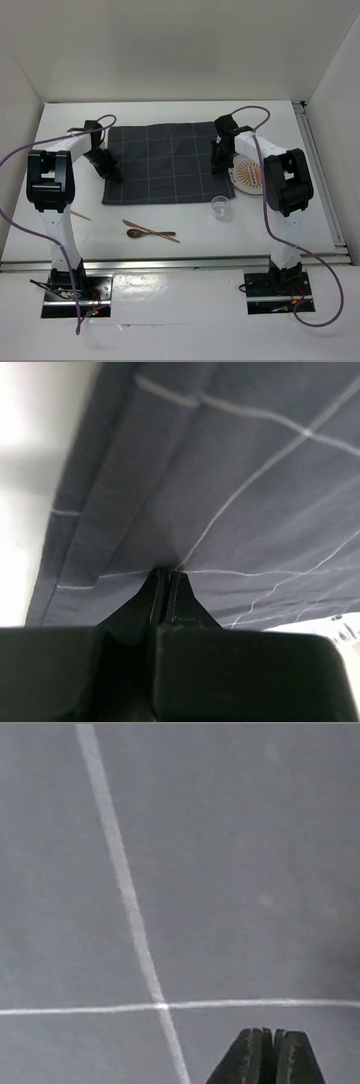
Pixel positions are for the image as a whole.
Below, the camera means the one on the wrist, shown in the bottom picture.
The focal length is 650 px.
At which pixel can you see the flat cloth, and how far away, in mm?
[172,818], 155 mm

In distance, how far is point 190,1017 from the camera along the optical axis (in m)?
0.181

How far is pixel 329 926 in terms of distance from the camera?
14.9 cm

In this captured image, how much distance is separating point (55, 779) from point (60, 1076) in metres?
0.098

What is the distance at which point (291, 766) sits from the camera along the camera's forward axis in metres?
0.138

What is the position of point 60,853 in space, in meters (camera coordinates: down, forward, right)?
(-0.012, 0.173, -0.029)

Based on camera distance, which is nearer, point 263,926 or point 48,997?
point 263,926

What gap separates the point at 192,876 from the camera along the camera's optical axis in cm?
16.0

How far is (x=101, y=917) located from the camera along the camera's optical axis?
178 mm

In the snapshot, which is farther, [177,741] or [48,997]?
[48,997]

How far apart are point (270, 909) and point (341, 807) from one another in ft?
0.104

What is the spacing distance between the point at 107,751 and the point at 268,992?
70mm

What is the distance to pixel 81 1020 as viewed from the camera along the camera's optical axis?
0.648 feet

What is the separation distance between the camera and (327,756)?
13.3cm

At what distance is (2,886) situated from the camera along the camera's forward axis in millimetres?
185

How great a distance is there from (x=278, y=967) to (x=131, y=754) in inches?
2.40

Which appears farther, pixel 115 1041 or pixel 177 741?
pixel 115 1041

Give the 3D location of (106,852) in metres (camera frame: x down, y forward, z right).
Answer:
(-0.012, 0.167, -0.017)
